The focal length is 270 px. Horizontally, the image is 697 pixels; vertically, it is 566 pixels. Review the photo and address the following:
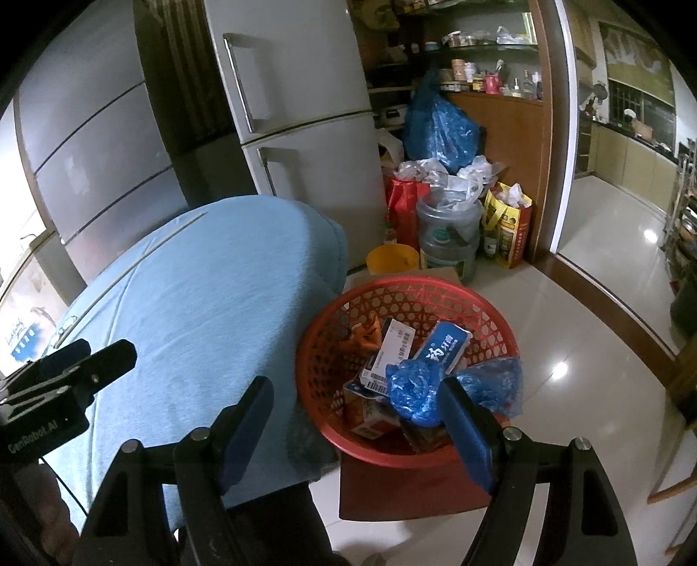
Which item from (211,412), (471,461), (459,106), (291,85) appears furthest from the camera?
(459,106)

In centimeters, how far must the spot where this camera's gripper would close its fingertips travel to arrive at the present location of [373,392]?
16.4

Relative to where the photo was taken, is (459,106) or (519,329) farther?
(459,106)

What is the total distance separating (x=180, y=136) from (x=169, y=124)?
0.803 ft

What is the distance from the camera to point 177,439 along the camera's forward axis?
18.2 cm

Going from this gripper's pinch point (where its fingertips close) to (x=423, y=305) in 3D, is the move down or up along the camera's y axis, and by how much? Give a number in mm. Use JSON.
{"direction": "up", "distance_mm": 37}

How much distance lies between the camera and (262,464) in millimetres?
194

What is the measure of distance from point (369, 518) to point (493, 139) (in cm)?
138.5

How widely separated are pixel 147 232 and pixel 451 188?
1209 millimetres

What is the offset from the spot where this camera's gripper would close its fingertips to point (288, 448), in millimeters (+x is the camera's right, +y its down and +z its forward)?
(-63, 102, 100)

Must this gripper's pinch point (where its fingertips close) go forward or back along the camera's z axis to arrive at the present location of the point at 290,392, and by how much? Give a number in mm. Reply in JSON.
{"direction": "forward", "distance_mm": 117}

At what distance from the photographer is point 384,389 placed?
11.09 inches

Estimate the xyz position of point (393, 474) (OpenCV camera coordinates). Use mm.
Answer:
(53, 216, 294)

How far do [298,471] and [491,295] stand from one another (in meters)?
1.033

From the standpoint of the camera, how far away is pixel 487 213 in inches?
40.04

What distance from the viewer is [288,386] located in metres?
0.245

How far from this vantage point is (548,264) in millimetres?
1093

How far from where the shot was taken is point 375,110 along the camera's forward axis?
113.4 cm

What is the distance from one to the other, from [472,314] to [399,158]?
44.47 inches

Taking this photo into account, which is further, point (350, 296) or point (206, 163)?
point (206, 163)

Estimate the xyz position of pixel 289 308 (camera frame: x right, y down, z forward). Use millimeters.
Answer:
(-65, 2, 275)

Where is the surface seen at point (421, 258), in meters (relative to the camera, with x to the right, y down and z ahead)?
(0.292, -0.204, 1.109)

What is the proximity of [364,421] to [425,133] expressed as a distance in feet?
4.265

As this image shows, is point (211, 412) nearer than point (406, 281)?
Yes

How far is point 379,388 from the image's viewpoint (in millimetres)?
283

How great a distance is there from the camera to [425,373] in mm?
241

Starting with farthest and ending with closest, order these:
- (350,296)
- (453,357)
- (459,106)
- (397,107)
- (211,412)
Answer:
(397,107)
(459,106)
(350,296)
(453,357)
(211,412)
